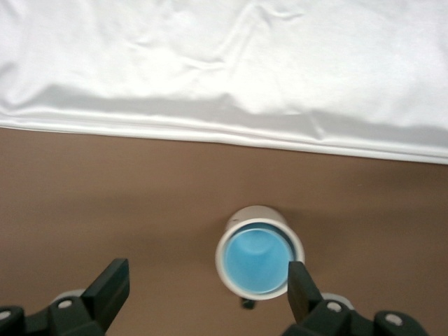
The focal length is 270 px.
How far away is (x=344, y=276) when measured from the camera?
0.37m

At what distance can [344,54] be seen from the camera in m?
0.34

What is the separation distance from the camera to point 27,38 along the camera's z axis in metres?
0.38

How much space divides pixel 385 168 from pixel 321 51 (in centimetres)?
17.5

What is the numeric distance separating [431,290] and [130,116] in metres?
0.47

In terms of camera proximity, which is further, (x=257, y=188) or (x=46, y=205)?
(x=46, y=205)

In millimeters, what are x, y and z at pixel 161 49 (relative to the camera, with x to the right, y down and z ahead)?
(-88, -164, 364)

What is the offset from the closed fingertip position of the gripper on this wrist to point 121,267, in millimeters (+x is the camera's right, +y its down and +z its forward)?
(-44, -13, -26)

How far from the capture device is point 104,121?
376 millimetres

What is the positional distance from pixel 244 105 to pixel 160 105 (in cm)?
11.5

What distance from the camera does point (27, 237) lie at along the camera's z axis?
0.41m

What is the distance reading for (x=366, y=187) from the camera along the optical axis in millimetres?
361

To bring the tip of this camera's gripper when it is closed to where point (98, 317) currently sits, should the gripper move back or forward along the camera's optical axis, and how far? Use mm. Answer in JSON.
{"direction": "back", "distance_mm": 48}

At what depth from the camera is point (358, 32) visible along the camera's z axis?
1.117 feet

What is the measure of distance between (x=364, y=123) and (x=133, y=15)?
33.9cm

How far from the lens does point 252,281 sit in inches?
12.49

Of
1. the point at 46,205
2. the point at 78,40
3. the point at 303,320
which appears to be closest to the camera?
the point at 303,320

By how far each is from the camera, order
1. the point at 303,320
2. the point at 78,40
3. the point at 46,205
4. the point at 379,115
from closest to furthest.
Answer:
the point at 303,320, the point at 379,115, the point at 78,40, the point at 46,205

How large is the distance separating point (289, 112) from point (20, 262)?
1.513 ft

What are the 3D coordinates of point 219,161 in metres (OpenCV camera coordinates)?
(-0.008, -0.013, 0.374)

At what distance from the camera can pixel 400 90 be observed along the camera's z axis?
0.34 metres

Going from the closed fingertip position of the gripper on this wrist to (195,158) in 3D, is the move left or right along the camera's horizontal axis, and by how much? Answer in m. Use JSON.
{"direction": "left", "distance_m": 0.033}

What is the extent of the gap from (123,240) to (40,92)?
24.1 cm

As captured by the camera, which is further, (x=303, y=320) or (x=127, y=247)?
(x=127, y=247)

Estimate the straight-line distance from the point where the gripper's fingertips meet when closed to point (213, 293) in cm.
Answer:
25.6

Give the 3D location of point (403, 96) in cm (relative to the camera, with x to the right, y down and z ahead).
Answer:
(22.5, -9.5, 34.3)
